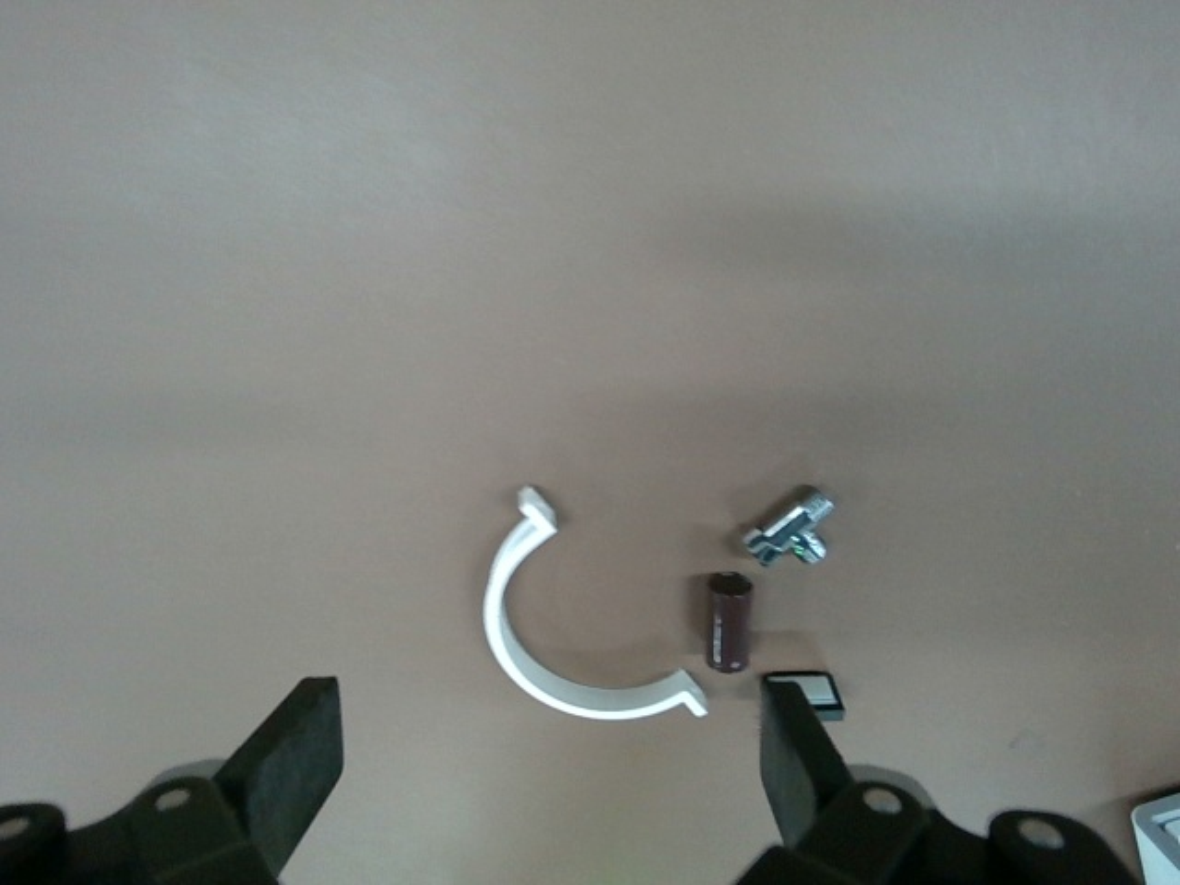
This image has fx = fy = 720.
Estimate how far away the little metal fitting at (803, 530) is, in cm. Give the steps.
Actual size: about 5.6 cm
Endpoints: (762, 564), (832, 507)
Apparent size = sqrt((832 - 762)^2 + (564 - 507)^2) = 90 px
Distance from the camera = focal length * actual size / apparent size = 720 * 5.6 / 90 = 44.8 cm
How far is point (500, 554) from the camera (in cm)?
46.0
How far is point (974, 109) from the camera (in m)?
0.38
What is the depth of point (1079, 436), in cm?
44.4
